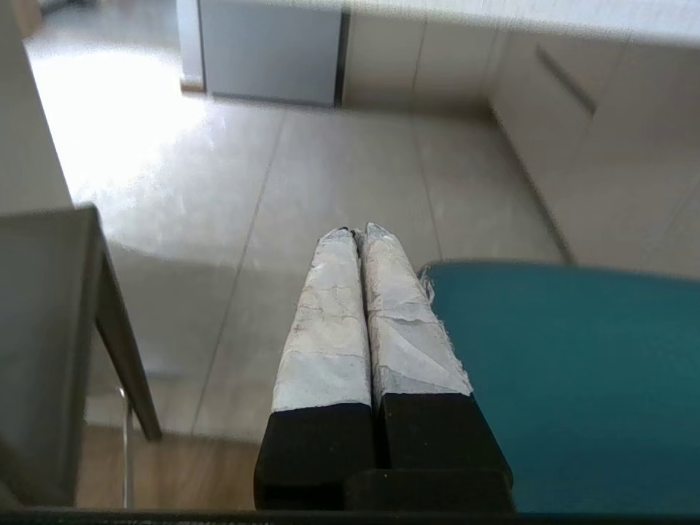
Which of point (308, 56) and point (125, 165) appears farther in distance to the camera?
point (308, 56)

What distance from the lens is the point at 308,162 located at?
1843mm

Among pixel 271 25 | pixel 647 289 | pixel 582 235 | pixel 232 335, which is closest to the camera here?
pixel 647 289

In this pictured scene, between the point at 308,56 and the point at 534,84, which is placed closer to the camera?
the point at 534,84

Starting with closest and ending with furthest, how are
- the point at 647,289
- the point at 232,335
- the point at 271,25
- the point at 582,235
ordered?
the point at 647,289 < the point at 232,335 < the point at 582,235 < the point at 271,25

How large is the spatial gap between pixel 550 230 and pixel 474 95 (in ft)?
3.029

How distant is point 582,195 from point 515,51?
0.904m

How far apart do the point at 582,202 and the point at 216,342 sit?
3.514 ft

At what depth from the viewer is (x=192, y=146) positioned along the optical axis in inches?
72.39

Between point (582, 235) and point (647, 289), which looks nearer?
point (647, 289)

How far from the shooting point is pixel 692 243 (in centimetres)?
97.2

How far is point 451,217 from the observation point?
1.670 metres

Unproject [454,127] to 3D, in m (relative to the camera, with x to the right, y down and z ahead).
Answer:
(0.477, -0.618, 2.229)

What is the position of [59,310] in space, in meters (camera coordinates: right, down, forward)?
(-0.269, 0.044, 0.418)

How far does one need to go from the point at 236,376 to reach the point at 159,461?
242mm

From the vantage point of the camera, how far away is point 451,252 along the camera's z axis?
1511 millimetres

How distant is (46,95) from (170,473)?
76.74 inches

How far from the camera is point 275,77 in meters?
2.151

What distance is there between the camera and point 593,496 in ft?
1.032

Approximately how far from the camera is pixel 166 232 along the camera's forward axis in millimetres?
1418

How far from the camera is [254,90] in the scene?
218.4 cm

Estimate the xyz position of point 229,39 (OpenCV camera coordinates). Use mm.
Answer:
(-529, -978, 2046)

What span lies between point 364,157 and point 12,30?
125.0 centimetres
